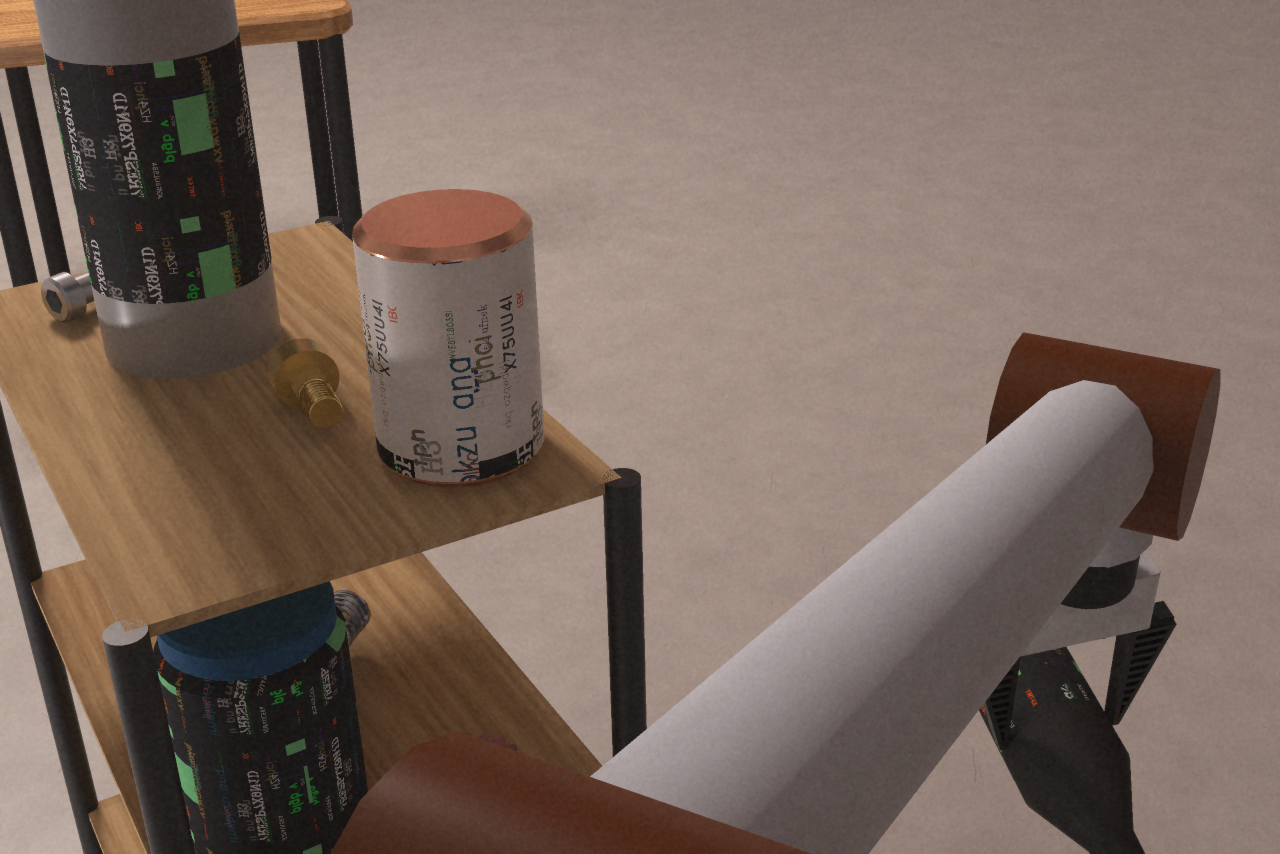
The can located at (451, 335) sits 63.5 cm from the camera.
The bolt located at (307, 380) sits 71.6 cm from the camera.
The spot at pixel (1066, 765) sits 102.9 cm from the camera.
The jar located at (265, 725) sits 67.7 cm from the camera.
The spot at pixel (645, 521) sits 167.9 cm from the camera.
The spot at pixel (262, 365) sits 78.1 cm from the camera.
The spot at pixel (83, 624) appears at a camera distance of 90.3 cm.
